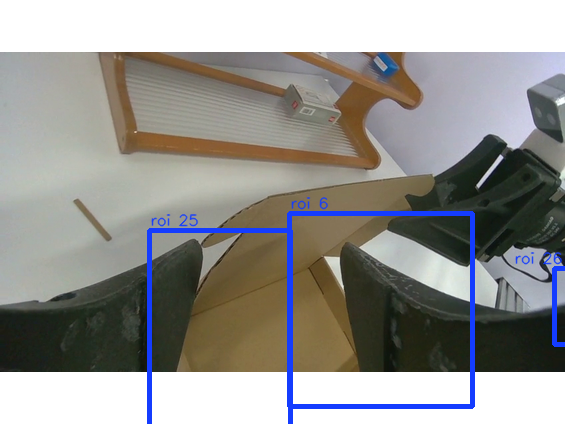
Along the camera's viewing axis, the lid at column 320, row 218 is 0.196 meters out.
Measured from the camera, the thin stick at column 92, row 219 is 0.261 meters away.
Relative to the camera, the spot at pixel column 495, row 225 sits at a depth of 0.243 meters.
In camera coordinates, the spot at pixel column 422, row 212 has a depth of 0.262 meters.
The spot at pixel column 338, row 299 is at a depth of 0.353 meters.
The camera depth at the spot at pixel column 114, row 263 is 0.252 meters.
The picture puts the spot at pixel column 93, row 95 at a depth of 0.336 meters.
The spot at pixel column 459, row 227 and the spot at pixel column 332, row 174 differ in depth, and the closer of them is the spot at pixel column 459, row 227.
